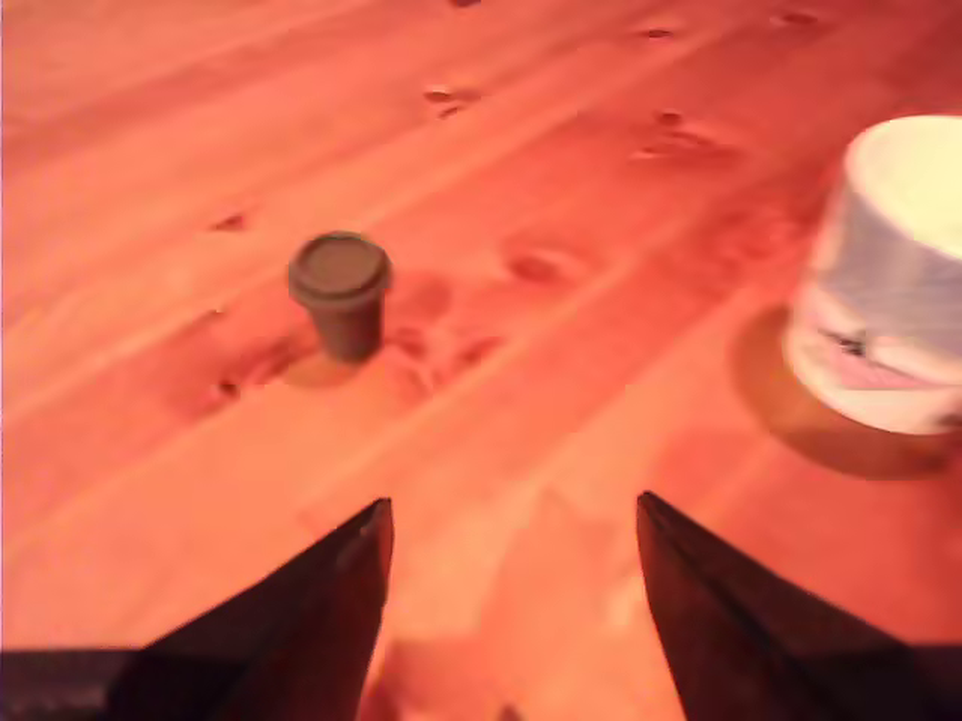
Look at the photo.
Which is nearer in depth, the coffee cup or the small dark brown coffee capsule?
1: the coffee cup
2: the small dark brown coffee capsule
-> 1
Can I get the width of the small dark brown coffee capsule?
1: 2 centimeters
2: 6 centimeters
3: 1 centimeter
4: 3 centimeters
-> 4
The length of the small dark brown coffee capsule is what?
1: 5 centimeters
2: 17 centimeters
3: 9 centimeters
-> 1
